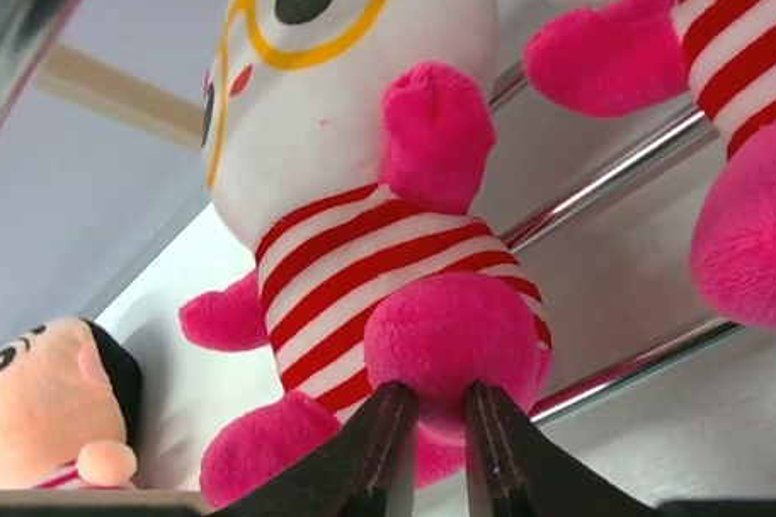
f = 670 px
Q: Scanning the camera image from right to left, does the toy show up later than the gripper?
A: Yes
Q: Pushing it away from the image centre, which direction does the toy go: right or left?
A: Left
